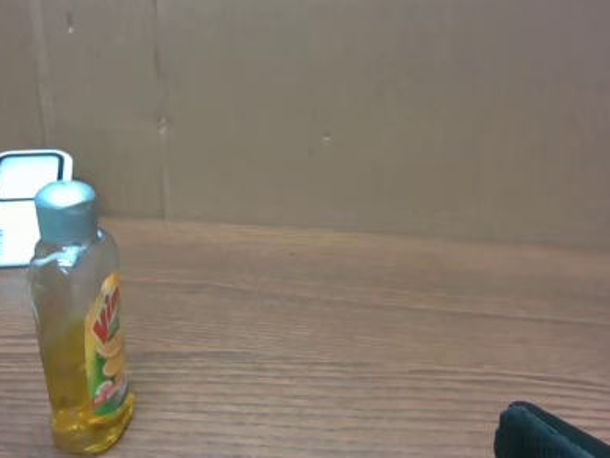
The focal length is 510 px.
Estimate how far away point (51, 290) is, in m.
0.274
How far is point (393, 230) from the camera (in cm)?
62.4
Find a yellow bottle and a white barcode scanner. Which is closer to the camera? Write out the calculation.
Yellow bottle: pixel (74, 263), depth ≈ 27.1 cm
White barcode scanner: pixel (22, 170), depth ≈ 54.7 cm
Comparison: 27.1 < 54.7
Closer to the camera: yellow bottle
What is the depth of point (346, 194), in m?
0.611
